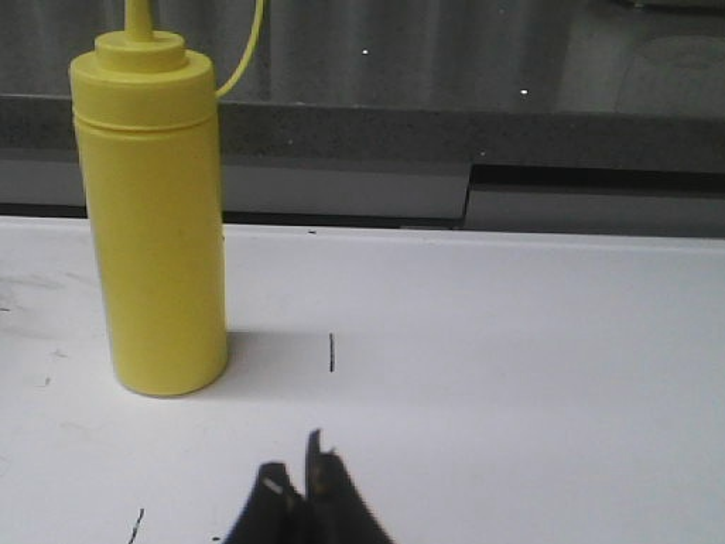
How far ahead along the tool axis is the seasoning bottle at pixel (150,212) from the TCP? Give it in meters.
around 0.20 m
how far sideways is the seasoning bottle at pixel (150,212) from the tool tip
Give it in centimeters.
left by 7 cm
